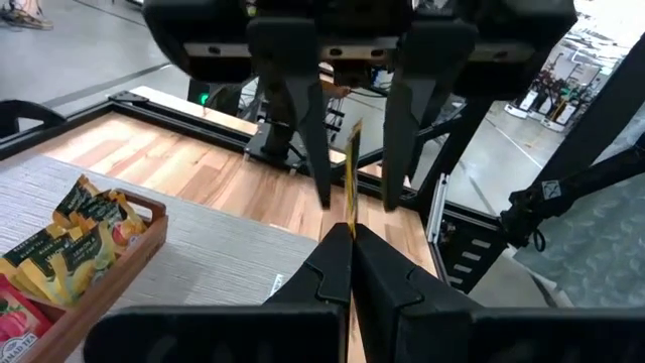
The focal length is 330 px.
the spot at (x=494, y=279) compared to the spot at (x=414, y=30), nearer:
The spot at (x=414, y=30)
nearer of the spot at (x=443, y=151) and the spot at (x=609, y=205):
The spot at (x=443, y=151)
the spot at (x=415, y=50) camera depth:
0.14 metres
range to the spot at (x=83, y=62):
3.04 metres
range to the spot at (x=529, y=287):
2.23 metres
the spot at (x=494, y=279) ↔ the spot at (x=83, y=62) distance:
3.96 metres
